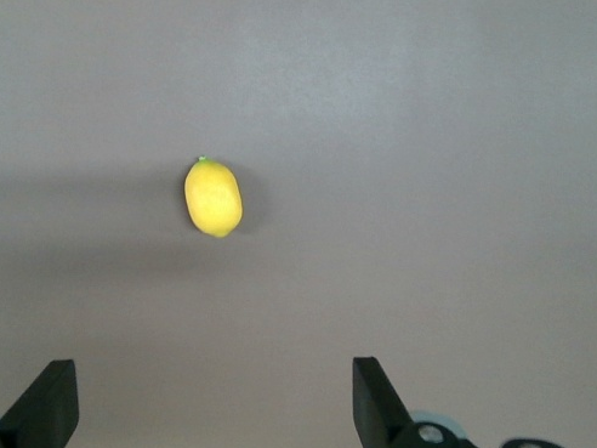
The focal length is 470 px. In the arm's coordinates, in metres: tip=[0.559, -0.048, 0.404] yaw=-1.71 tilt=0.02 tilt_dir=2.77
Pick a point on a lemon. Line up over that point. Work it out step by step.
Lemon: pixel (212, 194)
Going straight down, the gripper lands at: (235, 204)
Gap right in the image ≈ -0.024 m
Gap up in the image ≈ 0.012 m
Image right, in the arm's axes = (cos(yaw), sin(yaw)) = (cos(-1.71), sin(-1.71)) = (-0.139, -0.990)
Image up, in the arm's axes = (-sin(yaw), cos(yaw)) = (0.990, -0.139)
Move = gap right × image right + gap up × image up = -0.024 × (-0.139, -0.990) + 0.012 × (0.990, -0.139) = (0.015, 0.022) m
Target = tip + move = (0.559, -0.048) + (0.015, 0.022) = (0.574, -0.026) m
Distance to move = √(0.015² + 0.022²) = 0.027 m
Lined up before the move (within 0.02 m)? 0.027 ≥ 0.02, so no
